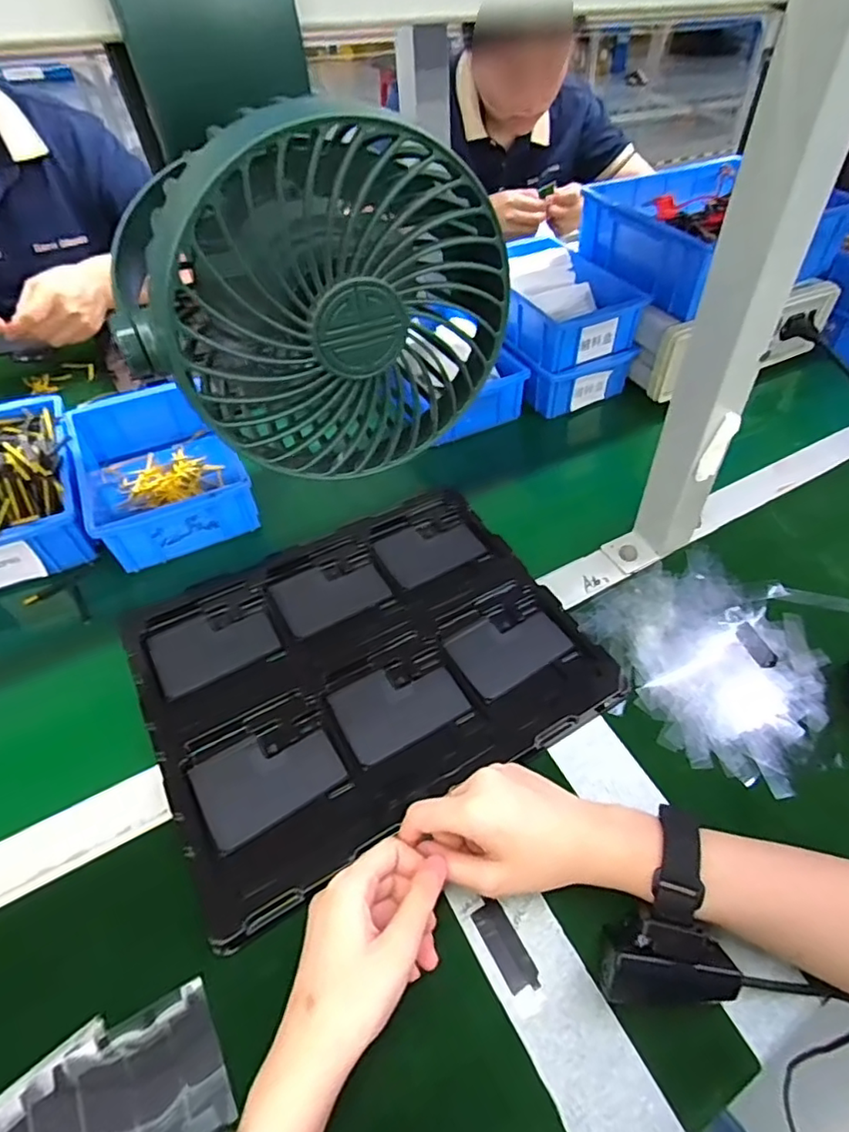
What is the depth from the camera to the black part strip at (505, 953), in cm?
35.7
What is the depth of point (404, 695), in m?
0.470
